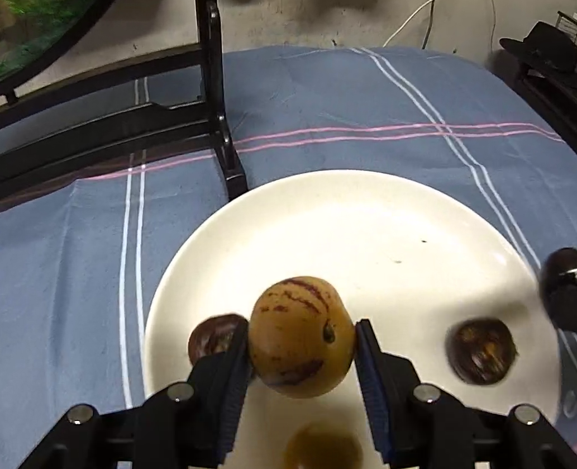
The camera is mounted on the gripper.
Depth of the white plate at x=358, y=204 from the viewer (mm)? Roughly is fine.
Answer: approx. 251mm
depth check: the small brown-yellow fruit at x=322, y=461 vs the tan pepino melon at x=301, y=337, which is farther
Answer: the small brown-yellow fruit
How much further away from here is the spot at x=198, y=64 than the dark chestnut-like fruit at x=482, y=351 (mm)? Roughly is fine.
Answer: approx. 66mm
Report the depth value at the spot at x=192, y=4. (Unit: mm) Roughly is fine.
Answer: approx. 705mm
